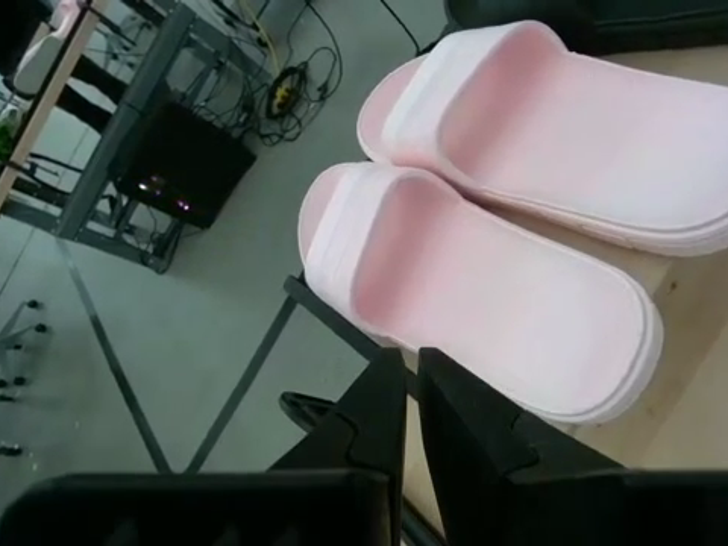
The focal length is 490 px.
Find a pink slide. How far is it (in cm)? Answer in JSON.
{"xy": [645, 156], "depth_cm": 22.1}
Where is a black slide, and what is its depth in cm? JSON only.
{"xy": [604, 28], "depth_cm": 26.1}
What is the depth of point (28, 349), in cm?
349.8
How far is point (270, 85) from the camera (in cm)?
247.0
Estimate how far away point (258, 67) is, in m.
2.575
